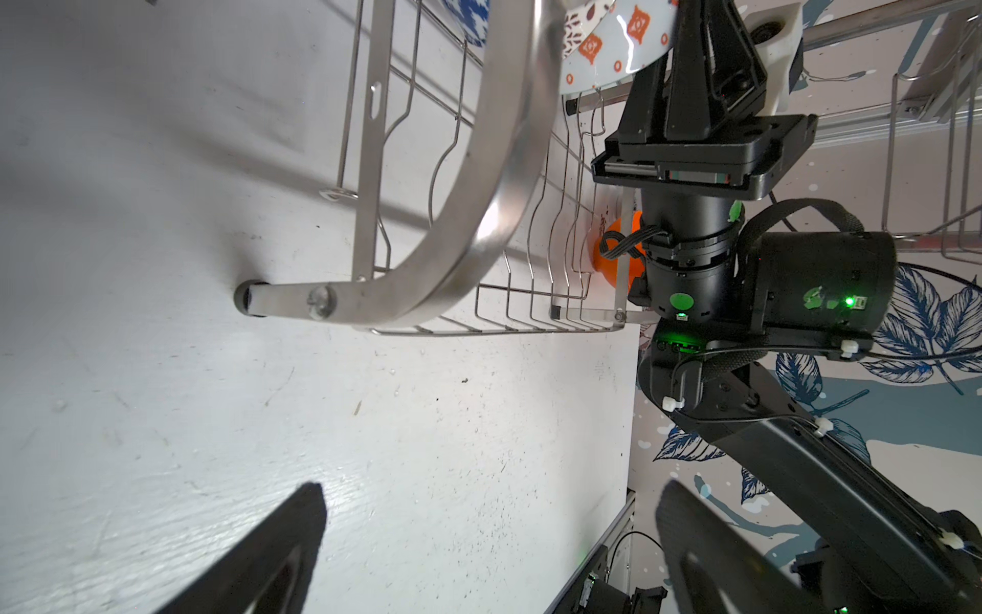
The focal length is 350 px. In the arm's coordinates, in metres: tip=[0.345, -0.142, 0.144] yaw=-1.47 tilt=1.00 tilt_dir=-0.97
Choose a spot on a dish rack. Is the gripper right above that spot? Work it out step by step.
Dish rack: pixel (458, 265)
Going straight down, the gripper lands at: (272, 403)
Gap right in the image ≈ -0.019 m (measured in the arm's xy plane; from this camera angle, the point appears right of the landing spot)
Gap up in the image ≈ 0.059 m
Image right, in the arm's axes = (cos(yaw), sin(yaw)) = (cos(-1.47), sin(-1.47)) = (0.101, -0.995)
Image up, in the arm's axes = (-sin(yaw), cos(yaw)) = (0.995, 0.101)
Move = gap right × image right + gap up × image up = -0.019 × (0.101, -0.995) + 0.059 × (0.995, 0.101) = (0.057, 0.025) m
New position = tip + move = (0.345, -0.142) + (0.057, 0.025) = (0.402, -0.117) m
Distance to move = √(0.057² + 0.025²) = 0.062 m
Lined up (within 0.02 m)? 0.062 ≥ 0.02, so no
